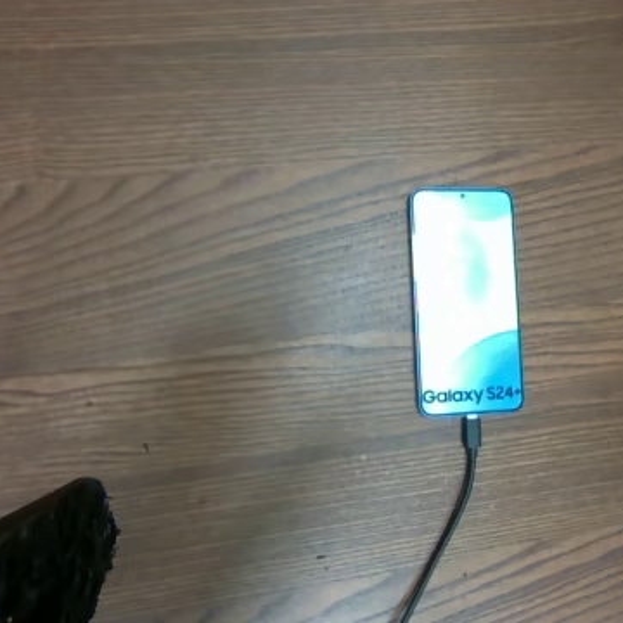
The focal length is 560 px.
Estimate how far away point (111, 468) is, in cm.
35.8
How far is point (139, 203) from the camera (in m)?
0.373
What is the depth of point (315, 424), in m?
0.382
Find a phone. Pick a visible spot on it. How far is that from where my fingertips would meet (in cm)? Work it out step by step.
Where the fingertips would meet: at (381, 511), depth ≈ 9.5 cm
Phone: at (461, 217), depth ≈ 40.2 cm
Forward = object depth - fingertip depth = 40.2 - 9.5 = 30.7 cm
Right of the fingertips ≈ 5.3 cm
Down from the fingertips ≈ -10.2 cm
Total distance = sqrt(forward^2 + right^2 + down^2) = sqrt(30.7^2 + 5.3^2 + (-10.2)^2) = 32.8 cm
